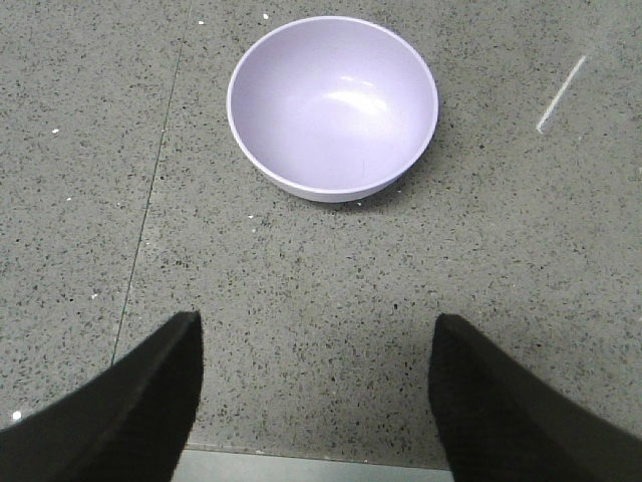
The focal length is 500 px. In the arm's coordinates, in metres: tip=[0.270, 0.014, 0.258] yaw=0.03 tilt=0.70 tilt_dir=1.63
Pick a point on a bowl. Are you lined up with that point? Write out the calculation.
Bowl: pixel (333, 104)
Spot straight below the gripper: (320, 378)
Error right in the image ≈ 0.007 m
Error up in the image ≈ 0.190 m
Image right, in the arm's axes = (cos(yaw), sin(yaw)) = (cos(0.03), sin(0.03)) = (1.000, 0.030)
Image up, in the arm's axes = (-sin(yaw), cos(yaw)) = (-0.030, 1.000)
Move = error right · image right + error up · image up = 0.007 · (1.000, 0.030) + 0.190 · (-0.030, 1.000) = (0.001, 0.190) m
New position = tip + move = (0.270, 0.014) + (0.001, 0.190) = (0.271, 0.204) m
Length of the move = √(0.001² + 0.190²) = 0.190 m
Lined up (within 0.02 m)? 0.190 ≥ 0.02, so no
